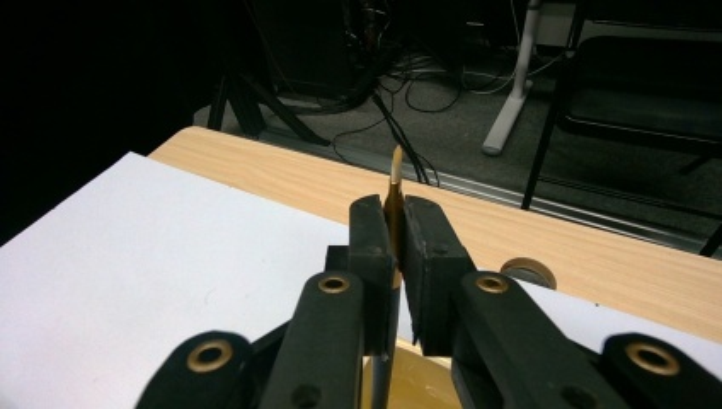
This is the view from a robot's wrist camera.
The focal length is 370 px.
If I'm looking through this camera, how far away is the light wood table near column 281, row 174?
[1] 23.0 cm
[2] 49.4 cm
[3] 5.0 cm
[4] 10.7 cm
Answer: 2
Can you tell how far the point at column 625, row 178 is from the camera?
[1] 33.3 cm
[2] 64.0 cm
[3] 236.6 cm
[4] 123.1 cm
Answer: 4
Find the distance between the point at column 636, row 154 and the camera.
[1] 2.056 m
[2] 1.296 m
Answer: 2
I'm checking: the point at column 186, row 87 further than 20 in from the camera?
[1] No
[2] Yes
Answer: 2
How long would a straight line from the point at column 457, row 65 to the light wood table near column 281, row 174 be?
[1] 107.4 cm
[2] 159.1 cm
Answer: 2
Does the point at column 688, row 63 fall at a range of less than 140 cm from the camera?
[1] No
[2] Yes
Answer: 2
